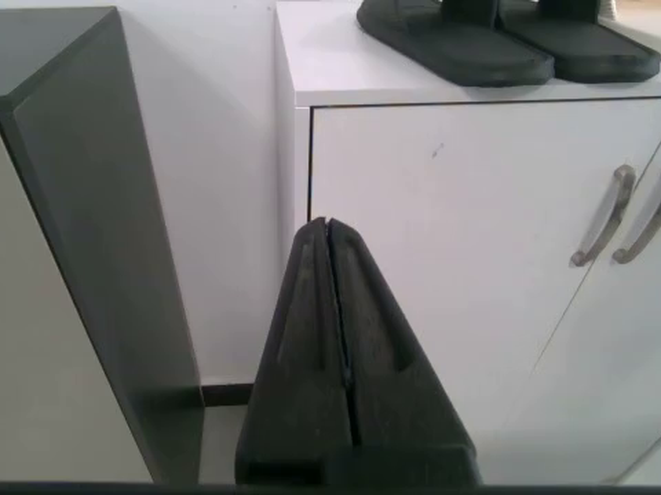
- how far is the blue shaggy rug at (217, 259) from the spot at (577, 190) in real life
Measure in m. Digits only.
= Not in frame.
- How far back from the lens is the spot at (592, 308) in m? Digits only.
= 0.439
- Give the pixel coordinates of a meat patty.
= Not in the image.
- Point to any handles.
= (618, 215)
